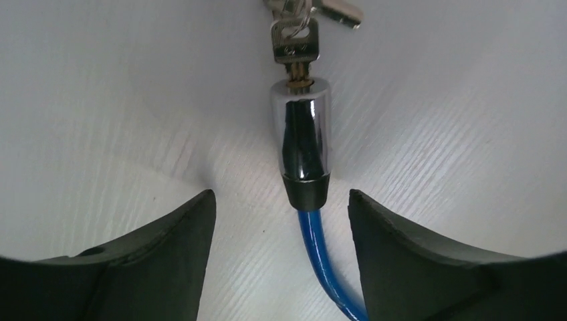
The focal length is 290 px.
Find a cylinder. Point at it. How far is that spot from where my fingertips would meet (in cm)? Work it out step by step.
Where the fingertips would meet: pixel (281, 196), depth ≈ 14.9 cm
Cylinder: pixel (300, 108), depth ≈ 11.0 cm
Ahead = object depth - fingertip depth = 11.0 - 14.9 = -3.9 cm
Right of the fingertips ≈ 0.8 cm
Down from the fingertips ≈ -3.8 cm
Distance = √(ahead² + right² + down²) = √((-3.9)² + 0.8² + (-3.8)²) = 5.5 cm
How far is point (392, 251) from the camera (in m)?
0.089
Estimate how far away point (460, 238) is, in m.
0.190
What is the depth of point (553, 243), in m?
0.201
